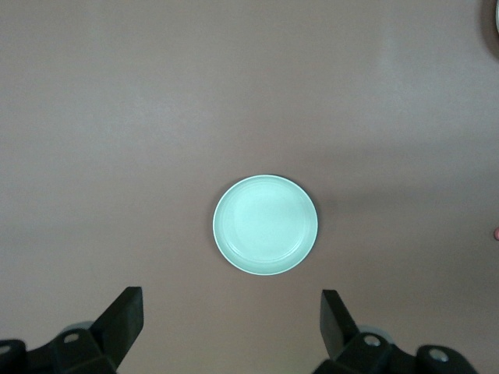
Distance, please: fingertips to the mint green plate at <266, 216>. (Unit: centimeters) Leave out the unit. 43.7
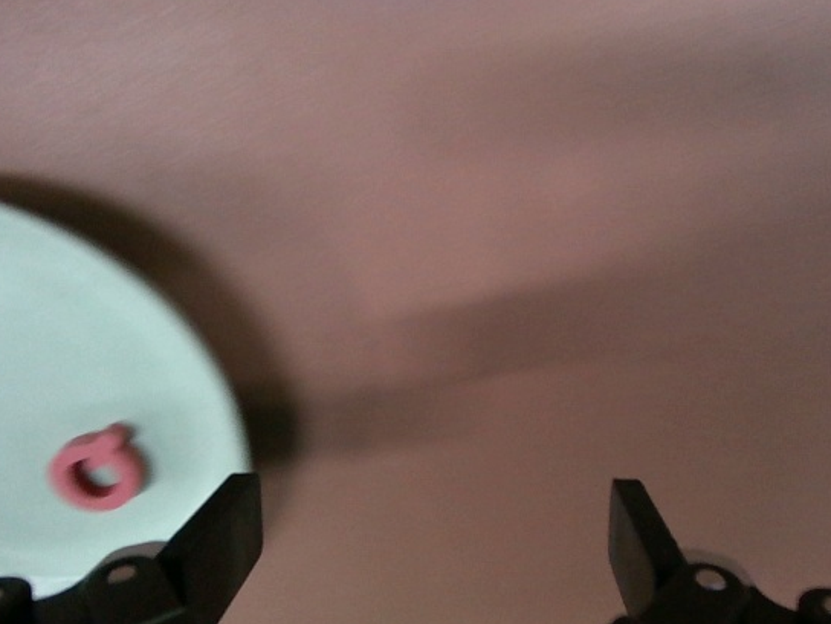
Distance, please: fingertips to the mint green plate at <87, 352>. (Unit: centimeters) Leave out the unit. 15.3
